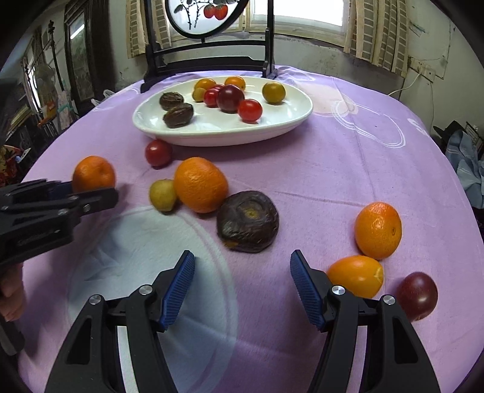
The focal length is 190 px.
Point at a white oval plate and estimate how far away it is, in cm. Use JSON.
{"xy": [214, 126], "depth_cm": 22.1}
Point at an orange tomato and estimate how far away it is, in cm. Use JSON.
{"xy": [358, 273], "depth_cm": 8.9}
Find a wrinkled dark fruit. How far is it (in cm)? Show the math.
Pixel: (247, 217)
Edges: (216, 221), (278, 221)
Apparent size = 278 - 216 = 62 px
True size ≈ 4.1 cm
Depth = focal length × true size / apparent size = 190 × 4.1 / 62 = 12.6 cm
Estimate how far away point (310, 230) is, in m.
0.138
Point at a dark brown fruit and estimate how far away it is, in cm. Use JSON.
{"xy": [168, 100], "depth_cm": 24.8}
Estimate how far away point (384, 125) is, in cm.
24.0
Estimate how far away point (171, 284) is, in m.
0.080
